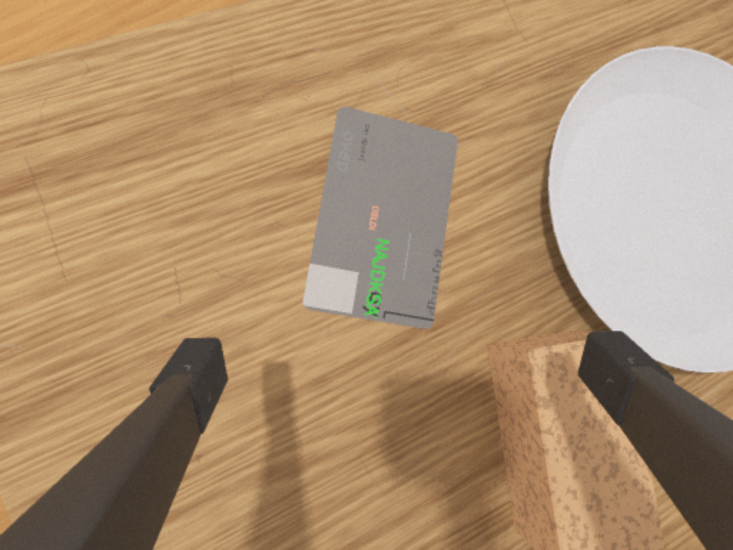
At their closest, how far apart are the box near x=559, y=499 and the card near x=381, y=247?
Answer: around 25 millimetres
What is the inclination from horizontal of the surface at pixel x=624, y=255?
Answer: around 0 degrees
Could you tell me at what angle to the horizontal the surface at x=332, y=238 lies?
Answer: around 0 degrees
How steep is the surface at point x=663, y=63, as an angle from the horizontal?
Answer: around 45 degrees
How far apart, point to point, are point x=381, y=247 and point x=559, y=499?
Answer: around 109 millimetres
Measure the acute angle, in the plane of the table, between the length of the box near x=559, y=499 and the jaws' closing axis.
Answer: around 84 degrees
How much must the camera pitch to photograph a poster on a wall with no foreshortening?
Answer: around 77 degrees
